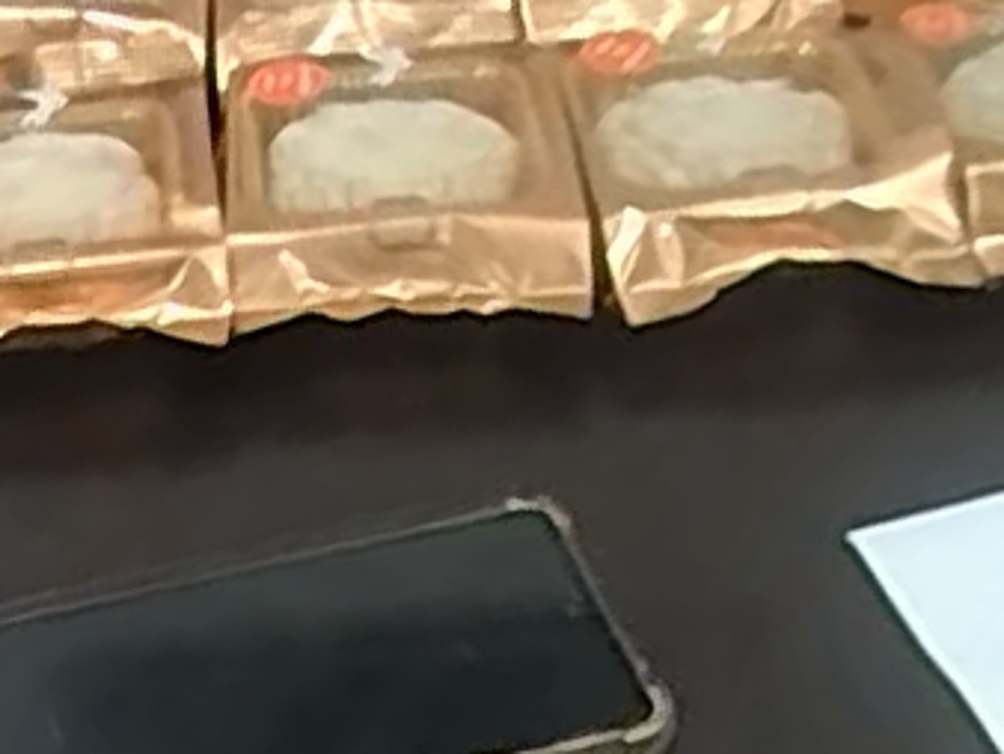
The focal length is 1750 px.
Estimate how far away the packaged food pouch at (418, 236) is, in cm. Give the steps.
Opposite edges: (222, 189), (584, 189)
Physical size ≈ 10.7 cm
Size in pixels = 584 - 222 = 362 px
Distance = focal length × physical size / size in pixels = 1750 × 10.7 / 362 = 51.7 cm
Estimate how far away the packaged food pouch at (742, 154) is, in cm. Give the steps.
Opposite edges: (586, 183), (949, 140)
Physical size ≈ 10.5 cm
Size in pixels = √((949 - 586)² + (183 - 140)²) = 366 px
Distance = focal length × physical size / size in pixels = 1750 × 10.5 / 366 = 50.2 cm
